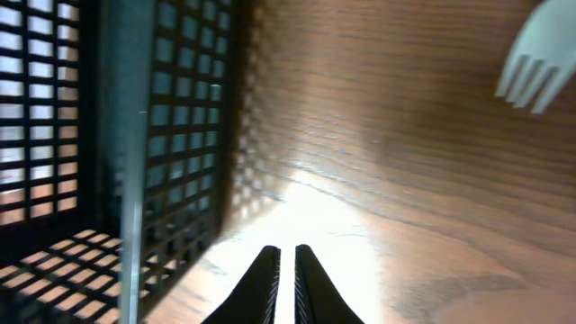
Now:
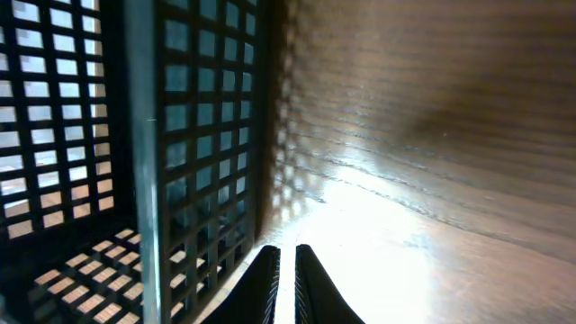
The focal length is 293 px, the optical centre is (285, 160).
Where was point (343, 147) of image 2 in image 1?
[295, 151]
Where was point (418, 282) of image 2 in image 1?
[355, 265]
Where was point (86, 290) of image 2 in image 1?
[48, 282]
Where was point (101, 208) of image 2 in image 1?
[62, 208]
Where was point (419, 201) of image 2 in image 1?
[356, 196]
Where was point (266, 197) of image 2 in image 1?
[227, 196]
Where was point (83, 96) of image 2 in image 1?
[54, 98]
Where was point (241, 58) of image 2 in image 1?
[212, 73]
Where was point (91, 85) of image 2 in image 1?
[63, 89]
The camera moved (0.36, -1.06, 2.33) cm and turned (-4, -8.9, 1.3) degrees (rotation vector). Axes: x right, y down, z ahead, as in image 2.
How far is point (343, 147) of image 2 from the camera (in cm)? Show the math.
Match in image 1: (295, 151)
Lens distortion: small
With the camera's turn undone = (295, 151) rotated by (4, 8.9, -1.3) degrees = (341, 129)
Shift in y = 129 - 147 = -18 px
Pixels from centre = 129 - 160 = -31 px
Depth = (focal length · move down - pixels from centre · move ahead) / shift = (293 · (-1.06) - (-31) · 2.33) / (-18) = (-310.58 - (-72.23)) / (-18) = -238.35 / (-18) = 13.2 cm
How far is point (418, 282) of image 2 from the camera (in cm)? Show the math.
Match in image 1: (355, 265)
Lens distortion: small
With the camera's turn undone = (355, 265) rotated by (4, 8.9, -1.3) degrees = (405, 245)
Shift in y = 245 - 282 = -37 px
Pixels from centre = 245 - 160 = 85 px
Depth = (focal length · move down - pixels from centre · move ahead) / shift = (293 · (-1.06) - 85 · 2.33) / (-37) = (-310.58 - 198.05) / (-37) = -508.63 / (-37) = 13.7 cm
